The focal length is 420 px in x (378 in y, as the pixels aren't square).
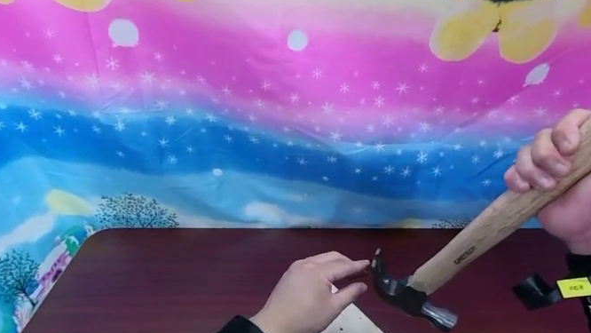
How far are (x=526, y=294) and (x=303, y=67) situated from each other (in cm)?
41.7

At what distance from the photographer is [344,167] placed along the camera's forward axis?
678 millimetres

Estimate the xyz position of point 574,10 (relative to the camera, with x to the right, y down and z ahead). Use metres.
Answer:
(0.367, -0.228, 0.549)

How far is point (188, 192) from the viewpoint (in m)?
0.77

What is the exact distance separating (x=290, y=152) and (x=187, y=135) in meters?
0.18

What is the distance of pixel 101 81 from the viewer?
64.7 cm

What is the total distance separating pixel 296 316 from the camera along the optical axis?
39.4cm

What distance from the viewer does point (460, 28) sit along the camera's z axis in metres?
0.56

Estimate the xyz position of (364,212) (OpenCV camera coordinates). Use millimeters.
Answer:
(129, 96, 763)

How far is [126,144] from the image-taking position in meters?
0.70

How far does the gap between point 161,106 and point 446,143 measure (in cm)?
45.9

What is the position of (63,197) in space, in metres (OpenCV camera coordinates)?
(-0.414, 0.064, 0.792)

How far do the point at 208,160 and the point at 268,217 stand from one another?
0.531 ft

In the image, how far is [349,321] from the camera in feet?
1.85

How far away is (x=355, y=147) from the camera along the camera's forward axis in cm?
65.5

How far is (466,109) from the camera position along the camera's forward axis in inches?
25.47

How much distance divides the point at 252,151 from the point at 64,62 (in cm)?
29.2

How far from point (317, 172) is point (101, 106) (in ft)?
1.12
